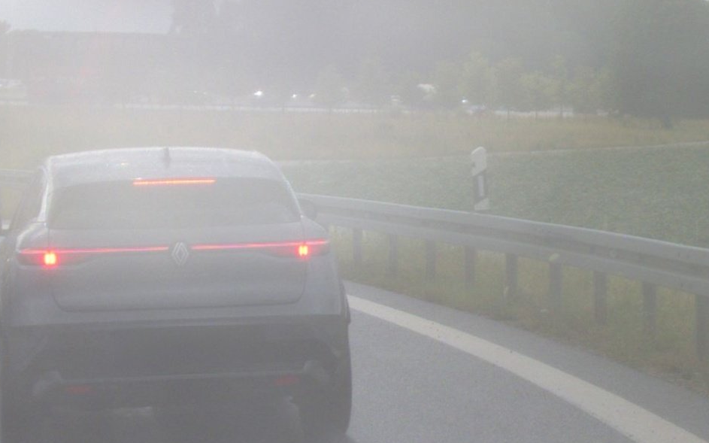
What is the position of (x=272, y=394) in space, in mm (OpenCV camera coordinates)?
(-378, 791, 11898)

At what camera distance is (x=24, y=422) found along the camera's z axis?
11.8 metres

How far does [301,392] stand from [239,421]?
1.03 feet

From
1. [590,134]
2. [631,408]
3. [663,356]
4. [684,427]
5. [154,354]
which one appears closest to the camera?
[154,354]

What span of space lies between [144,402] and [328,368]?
2.85 feet

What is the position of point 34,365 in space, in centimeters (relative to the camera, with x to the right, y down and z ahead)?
(-146, 66, 1182)

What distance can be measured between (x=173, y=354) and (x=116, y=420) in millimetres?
393

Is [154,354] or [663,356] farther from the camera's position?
[663,356]

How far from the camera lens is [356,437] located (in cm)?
1186

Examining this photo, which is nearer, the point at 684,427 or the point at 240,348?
the point at 240,348

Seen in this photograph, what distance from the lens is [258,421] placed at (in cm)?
1194

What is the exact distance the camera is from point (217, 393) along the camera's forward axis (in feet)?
38.9

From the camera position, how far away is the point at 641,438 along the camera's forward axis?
12798mm

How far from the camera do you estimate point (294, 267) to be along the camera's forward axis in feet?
39.2

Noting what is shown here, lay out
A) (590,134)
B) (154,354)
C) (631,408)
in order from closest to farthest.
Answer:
(154,354), (631,408), (590,134)

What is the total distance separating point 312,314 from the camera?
1196cm

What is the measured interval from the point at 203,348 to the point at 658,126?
1122 centimetres

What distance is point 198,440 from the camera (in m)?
11.9

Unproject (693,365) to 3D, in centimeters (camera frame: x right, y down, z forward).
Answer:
(219, 93, 1660)

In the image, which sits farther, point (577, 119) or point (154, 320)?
point (577, 119)

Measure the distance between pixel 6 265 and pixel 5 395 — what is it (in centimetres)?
59

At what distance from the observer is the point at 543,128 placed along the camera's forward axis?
22.7 meters

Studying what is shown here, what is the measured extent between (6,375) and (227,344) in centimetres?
101
